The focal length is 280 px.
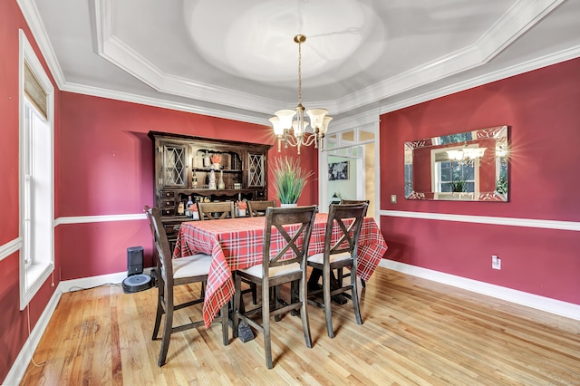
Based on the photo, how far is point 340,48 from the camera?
9.51 feet

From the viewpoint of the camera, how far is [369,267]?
2.87 metres

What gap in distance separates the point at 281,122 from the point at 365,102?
1.95m

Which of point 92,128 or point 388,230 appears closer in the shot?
point 92,128

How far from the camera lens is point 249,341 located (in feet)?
7.05

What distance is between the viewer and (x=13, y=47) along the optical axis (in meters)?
1.71

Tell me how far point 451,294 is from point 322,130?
2.34 m

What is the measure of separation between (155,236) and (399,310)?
2.29 m

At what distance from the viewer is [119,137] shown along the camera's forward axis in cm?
358

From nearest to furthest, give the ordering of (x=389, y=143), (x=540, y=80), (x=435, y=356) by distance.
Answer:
(x=435, y=356), (x=540, y=80), (x=389, y=143)

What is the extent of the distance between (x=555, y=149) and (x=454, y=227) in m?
1.26

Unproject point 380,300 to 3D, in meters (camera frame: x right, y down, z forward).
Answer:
(0.95, 1.13, 2.92)

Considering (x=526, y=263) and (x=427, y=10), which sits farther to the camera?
(x=526, y=263)

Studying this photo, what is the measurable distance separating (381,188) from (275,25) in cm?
279

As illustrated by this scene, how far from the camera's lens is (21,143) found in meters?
1.88

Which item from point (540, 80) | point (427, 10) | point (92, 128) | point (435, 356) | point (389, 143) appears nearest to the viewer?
point (435, 356)

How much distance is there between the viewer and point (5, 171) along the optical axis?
163 cm

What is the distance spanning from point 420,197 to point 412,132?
0.92m

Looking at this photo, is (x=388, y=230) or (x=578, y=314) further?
(x=388, y=230)

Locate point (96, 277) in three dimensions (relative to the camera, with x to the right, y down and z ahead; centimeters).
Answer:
(-237, 104, 339)

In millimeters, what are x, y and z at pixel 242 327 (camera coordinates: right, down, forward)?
(-379, 1072, 2211)

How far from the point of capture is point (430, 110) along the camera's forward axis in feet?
12.1

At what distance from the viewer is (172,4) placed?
221 centimetres
